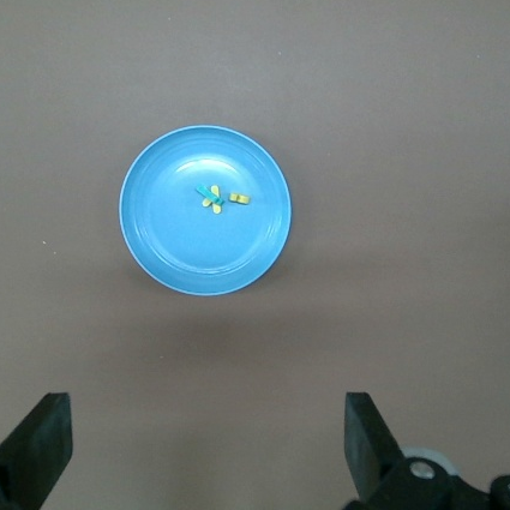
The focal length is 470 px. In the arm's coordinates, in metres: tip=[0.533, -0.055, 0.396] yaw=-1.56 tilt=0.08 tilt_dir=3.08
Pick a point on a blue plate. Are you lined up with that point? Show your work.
Blue plate: pixel (202, 252)
Going straight down, the gripper lands at: (232, 222)
Error right in the picture ≈ -0.036 m
Error up in the picture ≈ -0.035 m
Picture right, in the arm's axes = (cos(yaw), sin(yaw)) = (cos(-1.56), sin(-1.56)) = (0.011, -1.000)
Picture up, in the arm's axes = (-sin(yaw), cos(yaw)) = (1.000, 0.011)
Move = error right · picture right + error up · picture up = -0.036 · (0.011, -1.000) + (-0.035) · (1.000, 0.011) = (-0.035, 0.036) m
New position = tip + move = (0.533, -0.055) + (-0.035, 0.036) = (0.498, -0.019) m
Distance to move = √((-0.035)² + 0.036²) = 0.050 m
Lined up (within 0.02 m)? 0.050 ≥ 0.02, so no
